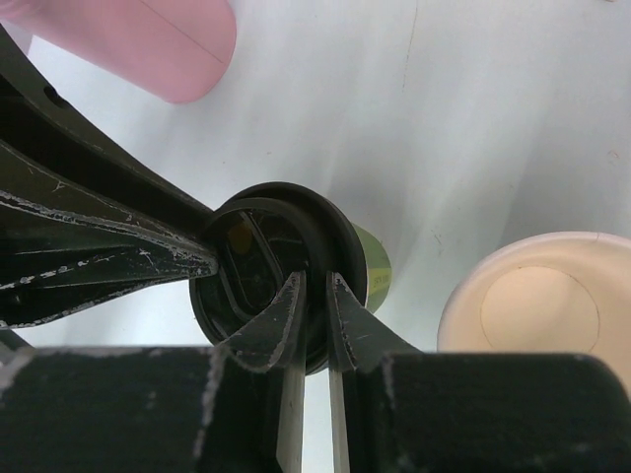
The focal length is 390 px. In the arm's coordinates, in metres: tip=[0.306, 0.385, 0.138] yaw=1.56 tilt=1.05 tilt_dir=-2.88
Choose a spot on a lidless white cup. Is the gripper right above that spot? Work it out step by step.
Lidless white cup: pixel (550, 293)
Spot straight below the gripper: (386, 280)
Offset right in the image ≈ 0.092 m
Offset up in the image ≈ -0.008 m
Image right, in the arm's axes = (cos(yaw), sin(yaw)) = (cos(1.56), sin(1.56)) = (0.011, 1.000)
Image up, in the arm's axes = (-sin(yaw), cos(yaw)) = (-1.000, 0.011)
Move = offset right * image right + offset up * image up = 0.092 * (0.011, 1.000) + (-0.008) * (-1.000, 0.011) = (0.009, 0.092) m
Target = tip + move = (0.306, 0.385) + (0.009, 0.092) = (0.315, 0.477) m
Distance to move = sqrt(0.009^2 + 0.092^2) = 0.092 m
Lined up (within 0.02 m)? 0.092 >= 0.02, so no
